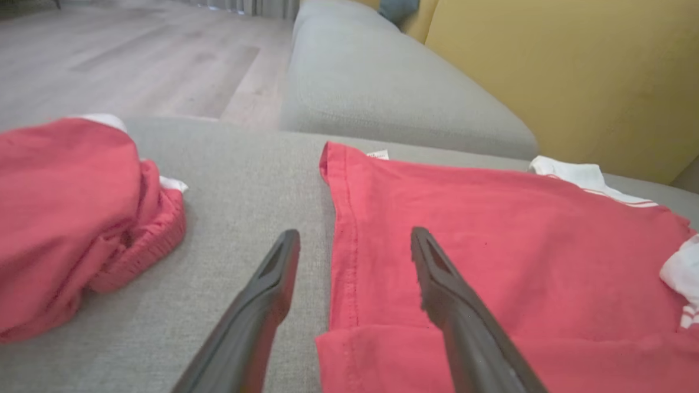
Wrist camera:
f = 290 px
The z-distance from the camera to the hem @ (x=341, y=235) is 18.5 centimetres.
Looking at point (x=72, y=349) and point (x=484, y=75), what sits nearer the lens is point (x=72, y=349).
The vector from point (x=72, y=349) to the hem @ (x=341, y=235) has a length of 14.9 centimetres.
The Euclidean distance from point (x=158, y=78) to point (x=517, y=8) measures 146.4 centimetres.
